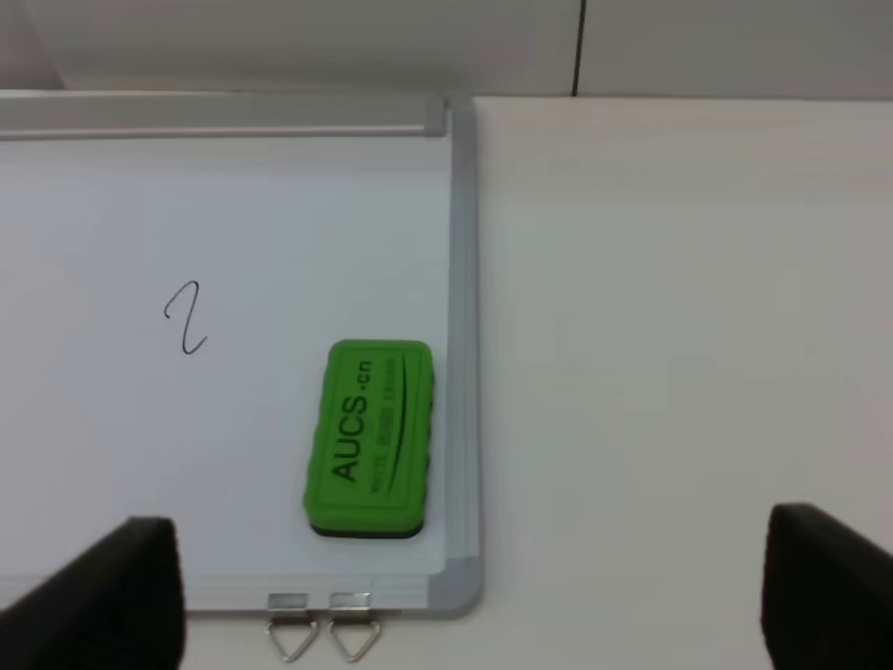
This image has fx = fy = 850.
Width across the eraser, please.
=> The eraser has a width of 5.8 cm.
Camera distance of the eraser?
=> The depth at the eraser is 43.4 cm.
